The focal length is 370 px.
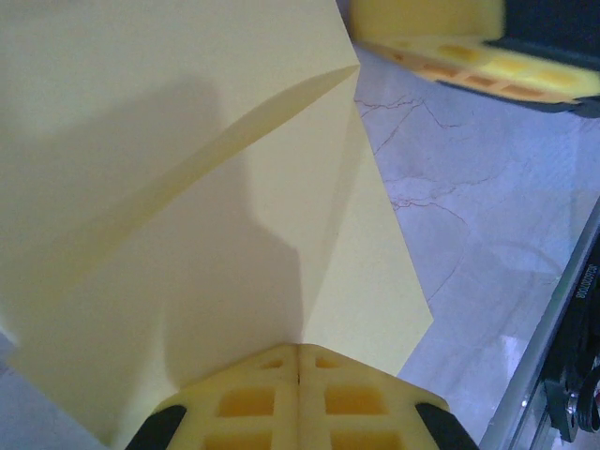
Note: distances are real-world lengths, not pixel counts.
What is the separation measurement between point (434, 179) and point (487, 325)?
0.087 meters

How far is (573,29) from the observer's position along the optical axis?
0.231 ft

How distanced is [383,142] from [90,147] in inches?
3.39

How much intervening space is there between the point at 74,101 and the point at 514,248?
0.684 ft

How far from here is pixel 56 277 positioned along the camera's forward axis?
6.1 cm

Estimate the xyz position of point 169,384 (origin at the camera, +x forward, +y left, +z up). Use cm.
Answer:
(7.5, 2.6, -3.2)

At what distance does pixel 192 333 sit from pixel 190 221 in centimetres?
2.4

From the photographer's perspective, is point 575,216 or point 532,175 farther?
point 575,216

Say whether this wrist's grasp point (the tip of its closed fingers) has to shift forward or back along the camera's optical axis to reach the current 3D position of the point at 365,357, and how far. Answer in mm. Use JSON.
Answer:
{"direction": "forward", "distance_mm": 24}

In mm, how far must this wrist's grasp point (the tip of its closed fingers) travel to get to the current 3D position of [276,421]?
34

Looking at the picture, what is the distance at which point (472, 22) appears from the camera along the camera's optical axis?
0.075 m

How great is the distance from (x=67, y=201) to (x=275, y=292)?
0.162 ft

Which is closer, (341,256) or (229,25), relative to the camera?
(229,25)

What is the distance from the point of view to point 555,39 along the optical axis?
7.1 centimetres

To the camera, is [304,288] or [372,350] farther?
[372,350]

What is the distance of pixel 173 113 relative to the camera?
7.3 centimetres

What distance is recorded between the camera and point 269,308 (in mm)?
91

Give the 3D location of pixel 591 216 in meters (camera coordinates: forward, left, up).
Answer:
(0.308, -0.251, 0.009)

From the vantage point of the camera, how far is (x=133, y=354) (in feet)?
0.229

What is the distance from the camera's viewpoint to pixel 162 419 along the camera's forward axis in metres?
0.060

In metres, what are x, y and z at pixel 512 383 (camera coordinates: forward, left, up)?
(0.203, -0.121, -0.088)

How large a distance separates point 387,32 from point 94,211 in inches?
3.04

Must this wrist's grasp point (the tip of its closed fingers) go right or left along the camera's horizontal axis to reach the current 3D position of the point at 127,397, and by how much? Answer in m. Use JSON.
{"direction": "left", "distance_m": 0.033}

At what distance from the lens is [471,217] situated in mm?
162

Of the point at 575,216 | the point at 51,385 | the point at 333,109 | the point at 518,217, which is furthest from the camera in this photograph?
the point at 575,216

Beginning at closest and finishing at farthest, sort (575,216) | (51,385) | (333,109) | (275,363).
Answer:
(51,385) < (275,363) < (333,109) < (575,216)

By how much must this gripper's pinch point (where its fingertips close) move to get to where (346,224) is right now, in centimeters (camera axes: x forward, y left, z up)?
(1.5, -1.4, 3.6)
